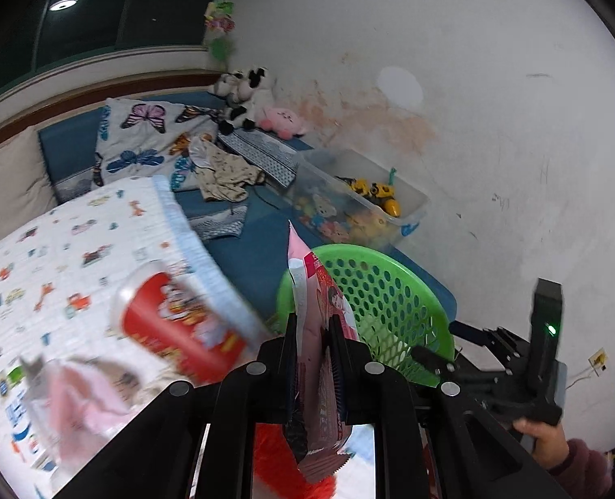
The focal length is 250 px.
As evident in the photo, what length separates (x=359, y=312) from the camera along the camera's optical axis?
1.575 feet

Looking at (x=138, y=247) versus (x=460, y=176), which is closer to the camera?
(x=138, y=247)

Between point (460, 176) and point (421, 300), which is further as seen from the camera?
point (460, 176)

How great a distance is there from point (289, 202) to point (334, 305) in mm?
937

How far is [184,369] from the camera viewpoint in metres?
0.17

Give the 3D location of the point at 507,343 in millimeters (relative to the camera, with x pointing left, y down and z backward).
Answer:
(-223, 102, -197)

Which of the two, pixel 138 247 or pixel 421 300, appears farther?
pixel 421 300

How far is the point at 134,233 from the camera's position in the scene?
31.7 cm

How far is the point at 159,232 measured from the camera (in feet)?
1.09

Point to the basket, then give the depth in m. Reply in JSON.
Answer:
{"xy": [397, 303], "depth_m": 0.428}

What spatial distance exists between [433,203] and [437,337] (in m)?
0.64

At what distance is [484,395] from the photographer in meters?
0.13

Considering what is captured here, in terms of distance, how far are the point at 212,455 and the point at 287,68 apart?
1.38 metres

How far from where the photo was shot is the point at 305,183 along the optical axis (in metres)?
0.85

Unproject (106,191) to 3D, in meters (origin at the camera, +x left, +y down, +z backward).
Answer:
(0.399, -0.119, -0.367)

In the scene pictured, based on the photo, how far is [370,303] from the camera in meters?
0.46

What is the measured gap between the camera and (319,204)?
2.740 feet

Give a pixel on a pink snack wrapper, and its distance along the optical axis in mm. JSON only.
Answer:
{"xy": [320, 303], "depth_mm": 123}

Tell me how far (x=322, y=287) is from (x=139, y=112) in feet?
3.71
